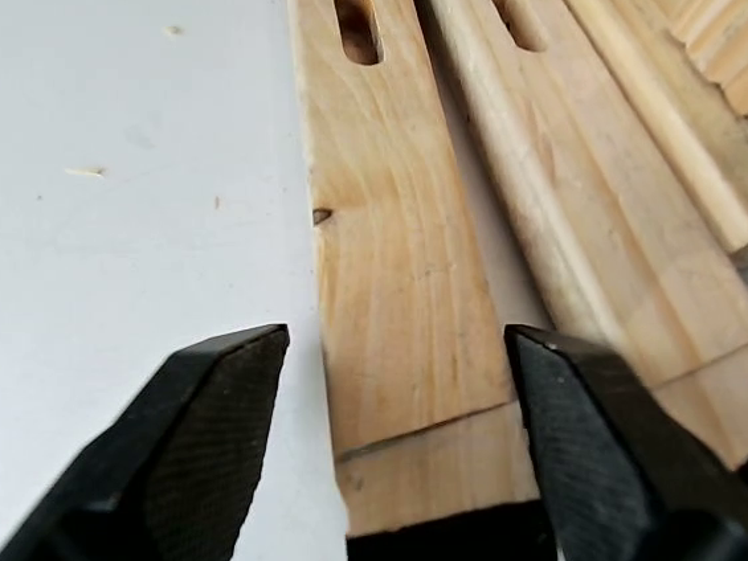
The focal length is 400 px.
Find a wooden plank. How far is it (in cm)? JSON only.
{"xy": [630, 270], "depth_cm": 9.3}
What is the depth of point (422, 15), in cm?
14.1
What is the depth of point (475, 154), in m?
0.122
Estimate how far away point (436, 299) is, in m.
0.090
